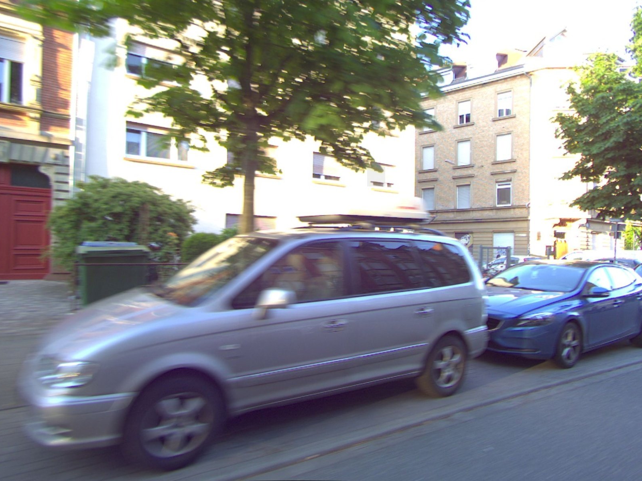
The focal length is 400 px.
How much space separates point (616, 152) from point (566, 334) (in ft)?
32.6

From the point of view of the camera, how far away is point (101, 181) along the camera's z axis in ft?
35.4

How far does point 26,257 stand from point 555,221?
107 ft

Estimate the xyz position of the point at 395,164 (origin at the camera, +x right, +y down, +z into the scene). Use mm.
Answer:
(3810, -3726, 20491)

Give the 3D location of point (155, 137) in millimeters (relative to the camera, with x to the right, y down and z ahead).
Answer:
(-2753, -1643, 6443)

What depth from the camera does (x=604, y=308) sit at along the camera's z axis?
615 cm

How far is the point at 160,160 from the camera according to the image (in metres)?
14.0

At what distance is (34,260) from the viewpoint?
40.0 ft

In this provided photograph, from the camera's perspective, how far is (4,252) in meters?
11.7

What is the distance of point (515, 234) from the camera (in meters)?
31.4

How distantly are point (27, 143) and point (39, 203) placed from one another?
5.89 ft

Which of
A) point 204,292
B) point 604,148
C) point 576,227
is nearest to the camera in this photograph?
point 204,292

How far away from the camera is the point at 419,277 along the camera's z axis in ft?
14.6

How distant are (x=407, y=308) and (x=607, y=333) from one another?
4374 millimetres

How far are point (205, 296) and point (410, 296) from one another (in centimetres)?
200

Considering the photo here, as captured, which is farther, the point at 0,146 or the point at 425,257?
the point at 0,146

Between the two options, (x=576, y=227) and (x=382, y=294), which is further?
(x=576, y=227)

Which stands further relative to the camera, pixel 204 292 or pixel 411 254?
pixel 411 254

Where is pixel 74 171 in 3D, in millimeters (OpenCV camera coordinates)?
(-8065, -2165, 12528)

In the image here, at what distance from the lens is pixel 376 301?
12.0 feet

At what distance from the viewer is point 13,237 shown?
468 inches

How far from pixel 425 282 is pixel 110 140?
502 inches

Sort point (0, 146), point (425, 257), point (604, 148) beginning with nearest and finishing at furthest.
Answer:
1. point (425, 257)
2. point (0, 146)
3. point (604, 148)
